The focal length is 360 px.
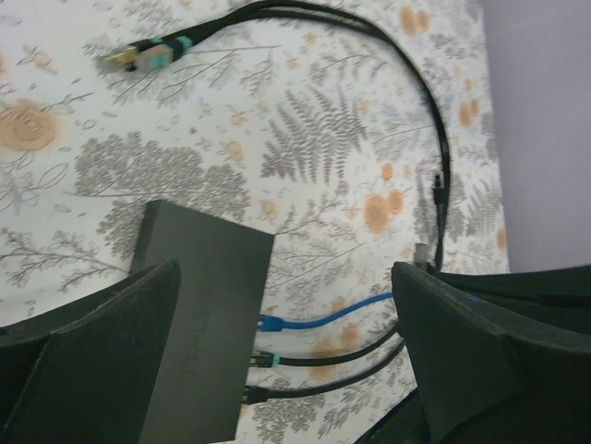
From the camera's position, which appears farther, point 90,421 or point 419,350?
point 419,350

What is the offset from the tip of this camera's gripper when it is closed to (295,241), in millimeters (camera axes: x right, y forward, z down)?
(9, 193, -3)

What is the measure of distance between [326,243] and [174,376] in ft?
0.624

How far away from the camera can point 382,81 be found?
0.433 meters

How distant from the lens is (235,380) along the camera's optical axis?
0.270 metres

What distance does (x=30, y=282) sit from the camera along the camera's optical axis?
0.212m

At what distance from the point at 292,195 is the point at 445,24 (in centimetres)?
40.7

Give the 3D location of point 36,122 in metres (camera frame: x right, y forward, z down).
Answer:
(-0.152, 0.216, -0.062)

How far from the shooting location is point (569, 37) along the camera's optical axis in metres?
0.572

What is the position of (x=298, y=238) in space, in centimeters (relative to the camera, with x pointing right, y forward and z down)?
(1.0, 34.5, 1.2)

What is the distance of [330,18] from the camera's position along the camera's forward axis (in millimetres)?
377

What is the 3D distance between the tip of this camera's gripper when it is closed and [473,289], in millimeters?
134

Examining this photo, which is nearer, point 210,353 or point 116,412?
point 116,412

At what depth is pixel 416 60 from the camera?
48.1cm

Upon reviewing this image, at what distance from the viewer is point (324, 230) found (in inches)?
14.46

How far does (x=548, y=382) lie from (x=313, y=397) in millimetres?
327

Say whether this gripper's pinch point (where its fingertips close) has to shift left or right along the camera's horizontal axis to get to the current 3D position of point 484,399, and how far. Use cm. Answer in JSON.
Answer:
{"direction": "right", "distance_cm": 4.5}

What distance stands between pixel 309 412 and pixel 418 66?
1.465ft

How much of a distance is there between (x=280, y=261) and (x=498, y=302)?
0.586 ft

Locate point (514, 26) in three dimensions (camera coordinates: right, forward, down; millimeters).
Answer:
(393, 621, -345)

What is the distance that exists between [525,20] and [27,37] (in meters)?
0.725

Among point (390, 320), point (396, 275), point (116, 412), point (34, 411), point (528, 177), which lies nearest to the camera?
point (34, 411)

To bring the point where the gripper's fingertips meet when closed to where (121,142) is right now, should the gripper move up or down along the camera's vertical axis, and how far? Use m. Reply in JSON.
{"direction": "up", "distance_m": 0.074}

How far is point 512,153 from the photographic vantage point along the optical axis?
2.170ft

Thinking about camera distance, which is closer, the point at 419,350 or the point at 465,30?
the point at 419,350

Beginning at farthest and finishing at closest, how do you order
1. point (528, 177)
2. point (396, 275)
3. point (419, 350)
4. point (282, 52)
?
1. point (528, 177)
2. point (282, 52)
3. point (396, 275)
4. point (419, 350)

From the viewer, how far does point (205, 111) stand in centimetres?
28.6
